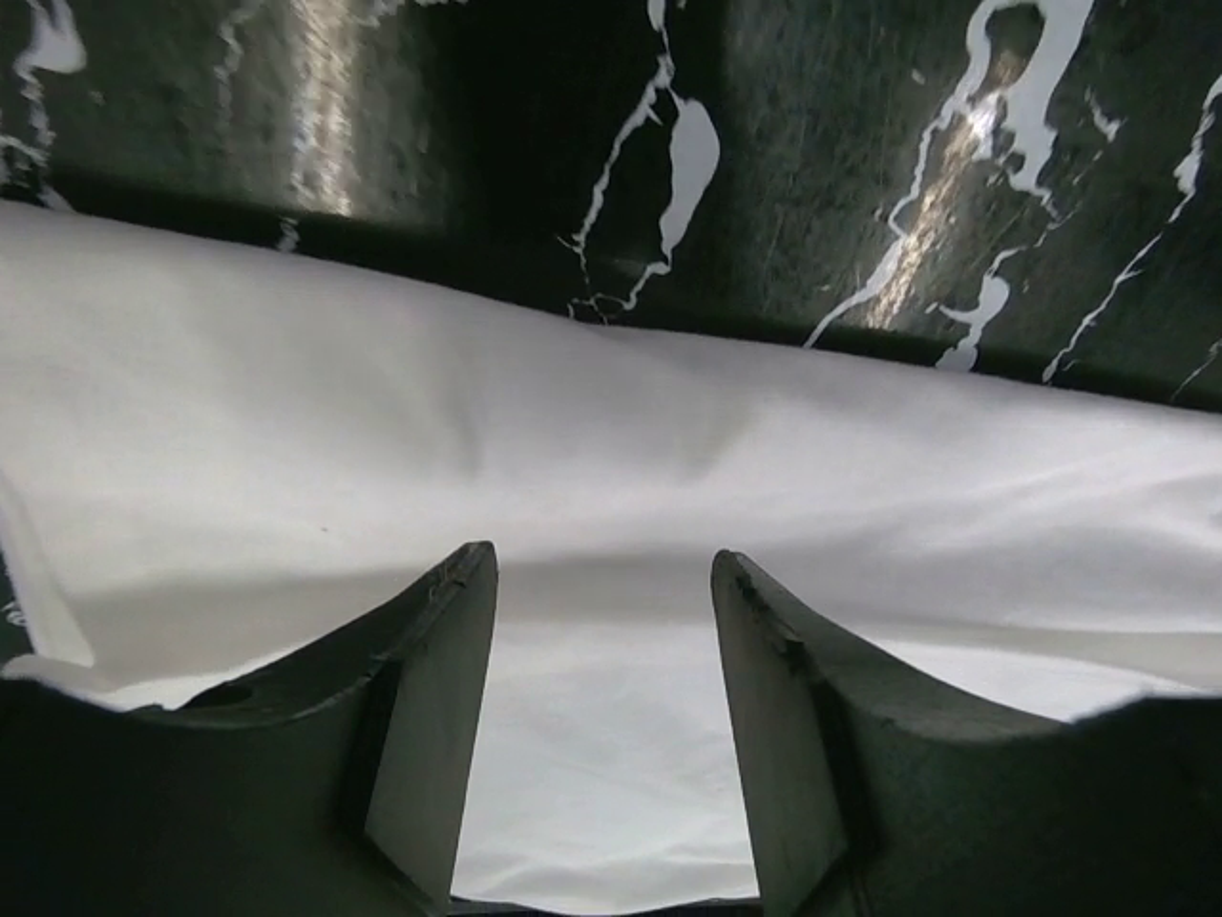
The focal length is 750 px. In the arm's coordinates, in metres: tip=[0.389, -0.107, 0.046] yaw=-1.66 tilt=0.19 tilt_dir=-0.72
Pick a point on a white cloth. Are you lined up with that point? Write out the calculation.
White cloth: pixel (249, 438)
Where the gripper would land: (593, 476)
Gap right in the picture ~ -0.072 m
Gap up in the picture ~ 0.014 m
Picture right, in the arm's axes = (cos(yaw), sin(yaw)) = (cos(-1.66), sin(-1.66)) = (-0.089, -0.996)
Picture up, in the arm's axes = (-sin(yaw), cos(yaw)) = (0.996, -0.089)
Move = gap right * picture right + gap up * picture up = -0.072 * (-0.089, -0.996) + 0.014 * (0.996, -0.089) = (0.020, 0.070) m
Target = tip + move = (0.389, -0.107) + (0.020, 0.070) = (0.409, -0.037) m
Length of the move = sqrt(0.020**2 + 0.070**2) = 0.073 m
Lined up (within 0.02 m)? 0.073 >= 0.02, so no
